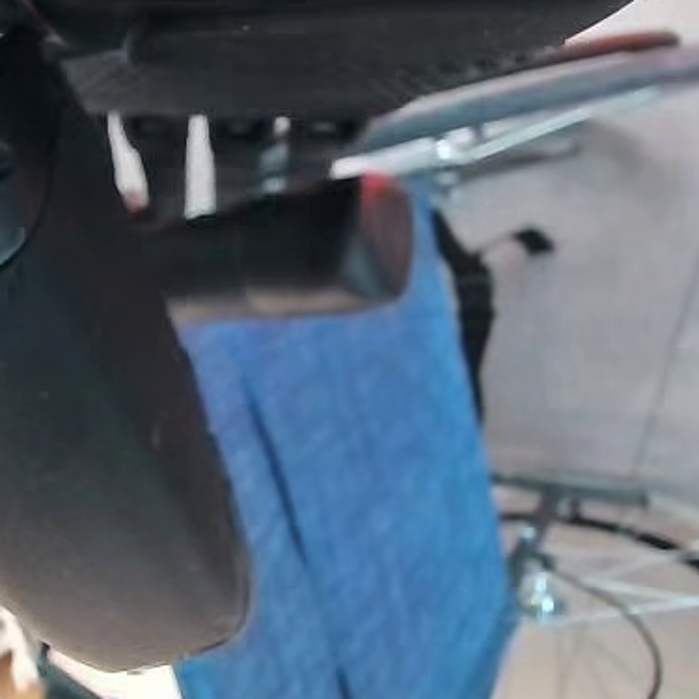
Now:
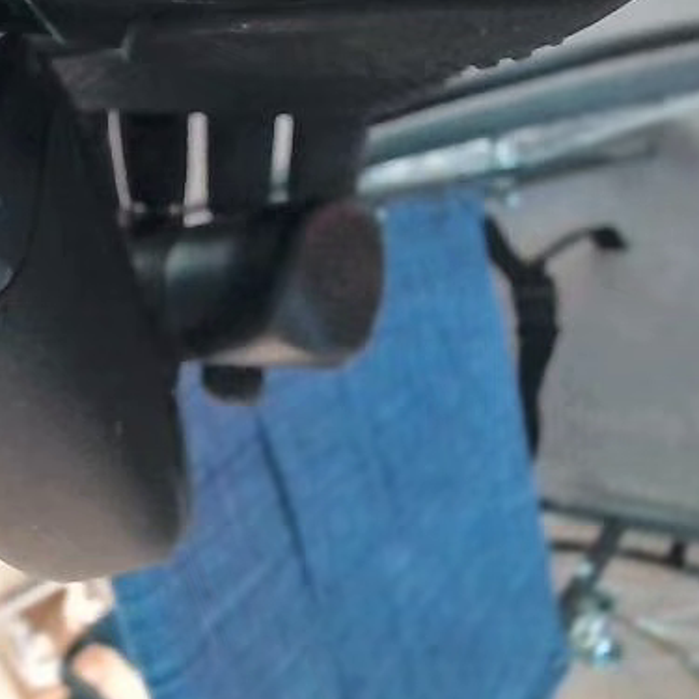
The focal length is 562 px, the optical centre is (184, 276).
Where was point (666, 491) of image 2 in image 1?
[597, 465]
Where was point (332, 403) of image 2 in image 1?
[312, 378]
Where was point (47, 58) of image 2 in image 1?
on the gripper
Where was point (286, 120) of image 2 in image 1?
on the gripper
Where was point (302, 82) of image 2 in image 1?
on the gripper
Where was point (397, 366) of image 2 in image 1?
[365, 346]
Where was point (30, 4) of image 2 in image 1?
on the gripper
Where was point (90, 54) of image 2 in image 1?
on the gripper
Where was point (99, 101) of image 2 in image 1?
on the gripper
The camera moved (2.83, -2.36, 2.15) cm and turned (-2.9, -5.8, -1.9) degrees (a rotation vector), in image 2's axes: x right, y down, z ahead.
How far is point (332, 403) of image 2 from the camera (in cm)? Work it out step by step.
Match in image 1: (312, 378)
Lens distortion: small
Without the rotation = (312, 378) rotated by (2.9, 5.8, 1.9) degrees = (369, 357)
Parallax in y = 357 − 403 = -46 px
Pixels from centre = 357 − 276 = 81 px
Depth = (focal length × move down − pixels from centre × move ahead) / parallax = (562 × (-2.36) − 81 × 2.15) / (-46) = (-1326.32 − 174.15) / (-46) = -1500.47 / (-46) = 32.6 cm
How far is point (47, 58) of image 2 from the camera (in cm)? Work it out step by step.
Match in image 1: it moves with the camera, so can't triangulate
Estimated depth ≈ 6.2 cm
